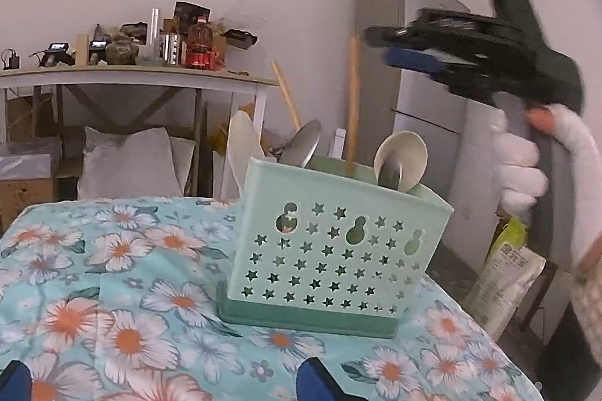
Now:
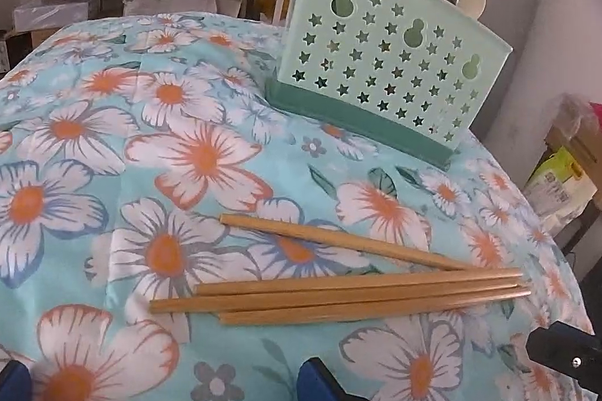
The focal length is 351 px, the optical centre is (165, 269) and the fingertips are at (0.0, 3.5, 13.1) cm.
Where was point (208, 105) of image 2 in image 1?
[163, 350]
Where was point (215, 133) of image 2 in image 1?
[170, 388]
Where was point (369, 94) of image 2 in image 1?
[314, 295]
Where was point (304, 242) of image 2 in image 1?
out of view
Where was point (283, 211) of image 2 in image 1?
out of view
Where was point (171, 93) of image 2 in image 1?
[129, 340]
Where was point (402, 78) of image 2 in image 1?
[345, 274]
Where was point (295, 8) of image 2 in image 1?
[242, 228]
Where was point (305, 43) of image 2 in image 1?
[252, 262]
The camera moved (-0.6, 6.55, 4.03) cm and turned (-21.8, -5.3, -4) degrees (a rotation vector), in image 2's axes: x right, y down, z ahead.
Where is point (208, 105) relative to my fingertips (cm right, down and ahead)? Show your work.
In image 1: (163, 350)
Lens distortion: too large to triangulate
Depth by eye ≈ 20.2 cm
Right of the camera ≈ 2.7 cm
Down from the camera ≈ -10.3 cm
Offset = (right, down, depth) − fingertips = (2.7, -10.3, 20.2) − (0.0, 3.5, 13.1) = (2.7, -13.8, 7.1) cm
Between the fingers? no
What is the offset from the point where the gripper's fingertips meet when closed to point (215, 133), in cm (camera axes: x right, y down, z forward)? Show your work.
In image 1: (170, 388)
Lens distortion: too large to triangulate
Depth by eye ≈ 18.1 cm
Right of the camera ≈ 2.7 cm
Down from the camera ≈ -7.5 cm
Offset = (right, down, depth) − fingertips = (2.7, -7.5, 18.1) − (0.0, 3.5, 13.1) = (2.7, -11.0, 5.0) cm
Between the fingers? no
